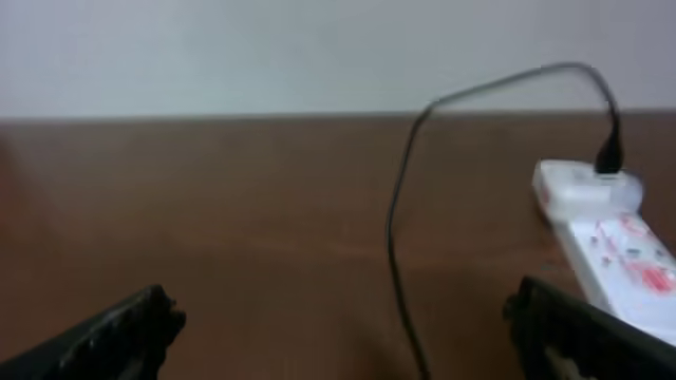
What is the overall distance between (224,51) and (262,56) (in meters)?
0.07

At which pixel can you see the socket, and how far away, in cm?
[613, 232], 27.6 cm

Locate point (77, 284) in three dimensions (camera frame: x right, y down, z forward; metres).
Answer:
(-0.257, 0.096, 0.339)

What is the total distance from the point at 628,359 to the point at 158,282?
1.156 ft

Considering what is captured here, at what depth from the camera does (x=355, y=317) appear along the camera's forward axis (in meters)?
0.27

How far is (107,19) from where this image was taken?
59.7cm

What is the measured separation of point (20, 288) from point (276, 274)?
26.6cm

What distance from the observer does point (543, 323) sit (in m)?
0.08

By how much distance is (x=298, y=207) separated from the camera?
40.1cm

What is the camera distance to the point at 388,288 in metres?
0.29

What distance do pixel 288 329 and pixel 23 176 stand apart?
581 mm

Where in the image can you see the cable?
[391,243]

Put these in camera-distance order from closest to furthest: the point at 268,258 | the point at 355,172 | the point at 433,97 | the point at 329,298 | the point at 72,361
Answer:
1. the point at 72,361
2. the point at 329,298
3. the point at 268,258
4. the point at 355,172
5. the point at 433,97

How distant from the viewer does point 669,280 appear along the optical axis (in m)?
0.23

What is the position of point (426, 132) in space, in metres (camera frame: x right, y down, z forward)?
(0.138, -0.085, 0.519)

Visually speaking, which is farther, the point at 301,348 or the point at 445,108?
the point at 445,108

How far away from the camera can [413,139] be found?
1.655 feet

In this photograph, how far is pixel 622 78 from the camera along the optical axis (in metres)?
0.50

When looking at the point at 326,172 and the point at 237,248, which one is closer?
the point at 237,248
